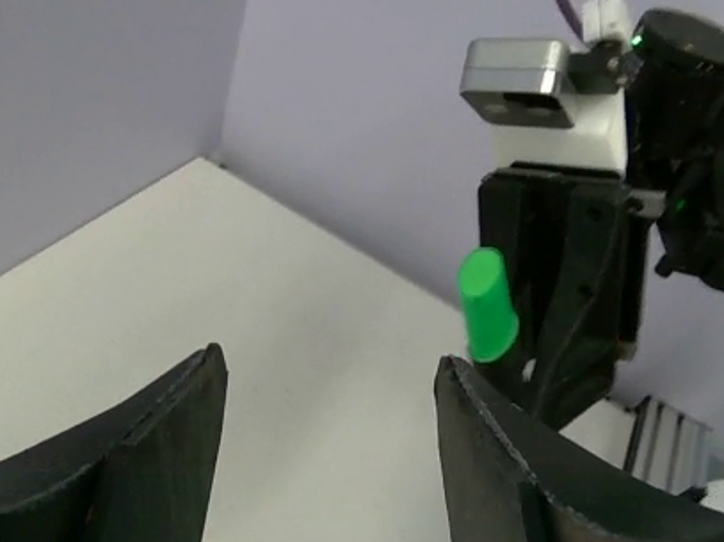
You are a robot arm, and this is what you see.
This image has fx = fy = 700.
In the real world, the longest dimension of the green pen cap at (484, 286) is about 1.7 in.
